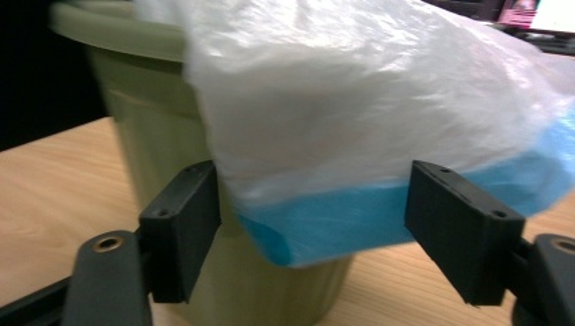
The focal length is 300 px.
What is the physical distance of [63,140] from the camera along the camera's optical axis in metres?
0.435

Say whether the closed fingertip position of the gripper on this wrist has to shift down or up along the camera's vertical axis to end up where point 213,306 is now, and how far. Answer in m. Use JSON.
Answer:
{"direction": "down", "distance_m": 0.081}

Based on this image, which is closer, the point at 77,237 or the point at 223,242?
the point at 223,242

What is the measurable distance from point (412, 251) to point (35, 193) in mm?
408

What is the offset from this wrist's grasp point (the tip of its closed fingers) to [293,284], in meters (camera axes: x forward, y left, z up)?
(0.059, 0.005, -0.065)

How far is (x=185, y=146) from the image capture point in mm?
109

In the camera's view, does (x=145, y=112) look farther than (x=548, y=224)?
No

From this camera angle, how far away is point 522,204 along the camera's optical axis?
0.114 meters

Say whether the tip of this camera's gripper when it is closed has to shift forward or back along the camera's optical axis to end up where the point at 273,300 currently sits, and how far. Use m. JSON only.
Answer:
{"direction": "forward", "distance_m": 0.063}

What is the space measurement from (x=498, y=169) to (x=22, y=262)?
0.335m

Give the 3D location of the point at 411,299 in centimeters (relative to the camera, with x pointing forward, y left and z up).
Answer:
(24.7, -10.5, -11.5)

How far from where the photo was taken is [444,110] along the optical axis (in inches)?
3.72

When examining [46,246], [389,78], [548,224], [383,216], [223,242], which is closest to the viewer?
[389,78]

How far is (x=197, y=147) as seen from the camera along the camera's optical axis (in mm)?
105

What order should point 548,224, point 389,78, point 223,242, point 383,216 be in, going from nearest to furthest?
point 389,78, point 383,216, point 223,242, point 548,224

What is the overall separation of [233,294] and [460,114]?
0.145 m

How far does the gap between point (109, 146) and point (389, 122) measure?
44.6 centimetres

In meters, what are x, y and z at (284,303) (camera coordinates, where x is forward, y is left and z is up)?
(0.180, 0.002, -0.086)

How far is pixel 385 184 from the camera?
0.336ft

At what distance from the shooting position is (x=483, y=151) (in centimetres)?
10.0

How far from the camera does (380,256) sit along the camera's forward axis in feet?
0.943

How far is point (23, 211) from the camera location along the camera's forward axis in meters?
0.297

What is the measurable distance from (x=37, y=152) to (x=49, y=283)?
25.4 centimetres

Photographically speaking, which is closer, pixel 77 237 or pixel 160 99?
pixel 160 99

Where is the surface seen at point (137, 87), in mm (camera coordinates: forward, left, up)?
(120, 61, 30)

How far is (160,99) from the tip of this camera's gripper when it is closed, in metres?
0.068
